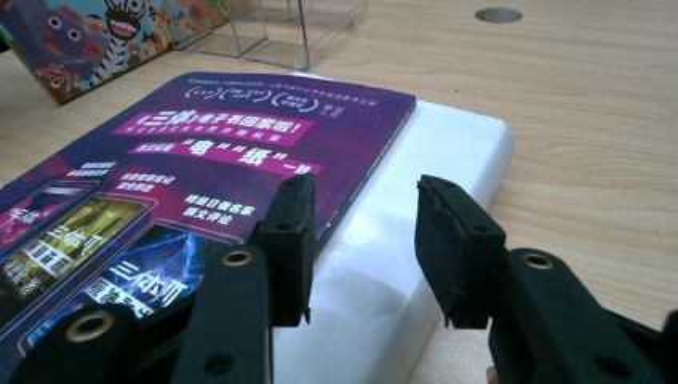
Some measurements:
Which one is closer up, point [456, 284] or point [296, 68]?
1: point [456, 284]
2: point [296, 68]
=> 1
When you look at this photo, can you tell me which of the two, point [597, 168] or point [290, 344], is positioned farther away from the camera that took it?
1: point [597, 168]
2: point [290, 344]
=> 1
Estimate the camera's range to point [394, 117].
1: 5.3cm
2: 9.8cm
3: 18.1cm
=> 3
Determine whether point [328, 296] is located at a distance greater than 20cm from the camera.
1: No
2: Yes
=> 1
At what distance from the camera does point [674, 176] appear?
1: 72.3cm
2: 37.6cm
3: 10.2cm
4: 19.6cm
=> 4
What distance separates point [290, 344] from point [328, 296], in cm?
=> 2.0cm
